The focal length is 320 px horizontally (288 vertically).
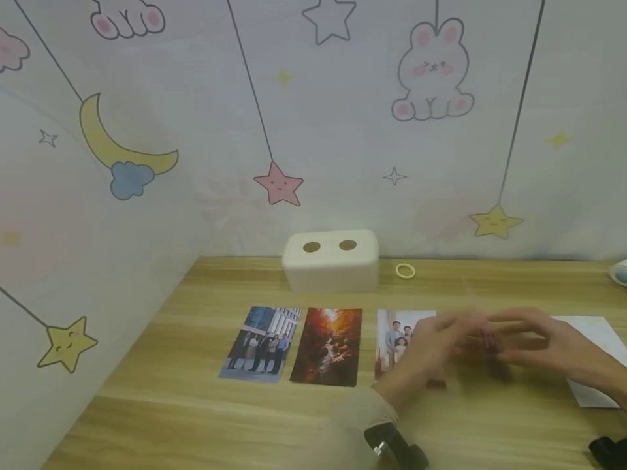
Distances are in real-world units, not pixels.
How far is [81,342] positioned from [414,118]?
0.639m

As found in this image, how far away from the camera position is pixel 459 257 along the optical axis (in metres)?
0.644

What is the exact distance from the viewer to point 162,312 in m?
0.649

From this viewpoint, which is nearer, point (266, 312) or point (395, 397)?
point (395, 397)

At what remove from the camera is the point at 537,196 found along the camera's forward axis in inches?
20.06

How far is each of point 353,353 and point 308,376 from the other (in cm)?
7.9

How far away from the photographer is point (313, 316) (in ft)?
1.918

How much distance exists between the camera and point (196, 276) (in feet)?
2.367

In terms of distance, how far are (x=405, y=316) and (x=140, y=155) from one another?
0.591m

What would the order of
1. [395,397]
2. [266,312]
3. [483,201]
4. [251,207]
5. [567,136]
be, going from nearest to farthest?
[395,397]
[567,136]
[483,201]
[266,312]
[251,207]

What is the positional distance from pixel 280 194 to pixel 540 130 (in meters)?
0.435

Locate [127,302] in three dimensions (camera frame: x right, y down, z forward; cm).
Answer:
(-33.2, 13.4, 60.0)

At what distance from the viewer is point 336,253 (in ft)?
1.956

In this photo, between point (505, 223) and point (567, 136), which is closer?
point (567, 136)

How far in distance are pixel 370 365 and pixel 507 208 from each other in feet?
1.243

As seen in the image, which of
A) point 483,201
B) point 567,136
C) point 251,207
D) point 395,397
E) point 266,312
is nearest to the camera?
point 395,397

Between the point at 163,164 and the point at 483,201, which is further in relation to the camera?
the point at 163,164

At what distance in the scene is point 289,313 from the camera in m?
0.600

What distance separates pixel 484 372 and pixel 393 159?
1.273 ft

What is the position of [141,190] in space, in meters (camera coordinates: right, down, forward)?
(-0.329, -0.096, 0.638)

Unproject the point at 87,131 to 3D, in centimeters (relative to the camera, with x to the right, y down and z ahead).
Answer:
(-36.4, -18.6, 54.5)

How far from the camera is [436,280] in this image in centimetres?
60.0

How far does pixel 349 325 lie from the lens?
55.6 centimetres
